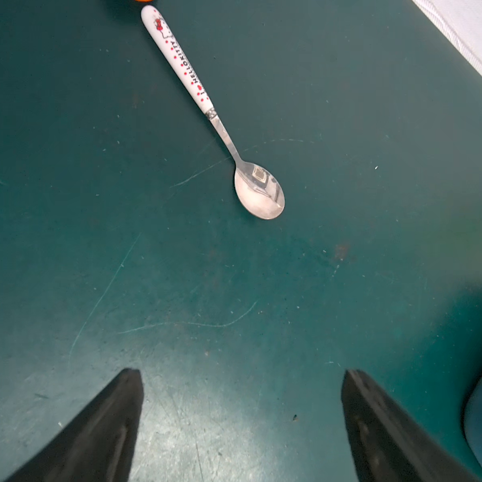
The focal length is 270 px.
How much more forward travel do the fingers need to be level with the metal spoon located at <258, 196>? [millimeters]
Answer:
145 mm
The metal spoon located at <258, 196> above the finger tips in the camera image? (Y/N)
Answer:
Y
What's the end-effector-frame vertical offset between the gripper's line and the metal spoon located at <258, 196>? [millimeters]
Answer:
up 15 mm
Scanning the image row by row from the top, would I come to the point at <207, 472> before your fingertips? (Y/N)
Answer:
N
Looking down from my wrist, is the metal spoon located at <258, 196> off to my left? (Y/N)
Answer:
N
